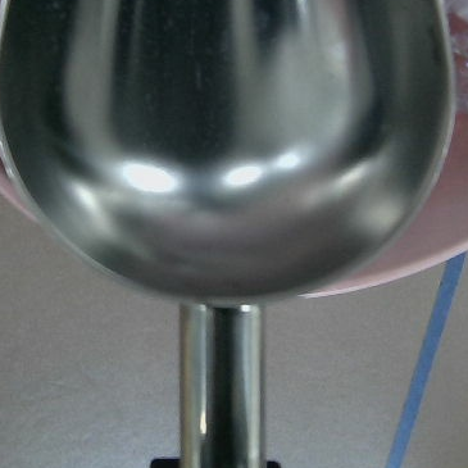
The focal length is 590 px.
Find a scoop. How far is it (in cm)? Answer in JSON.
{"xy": [222, 86], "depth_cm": 13.9}
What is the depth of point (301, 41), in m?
0.14
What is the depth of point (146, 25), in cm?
14.2
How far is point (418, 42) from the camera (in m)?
0.13
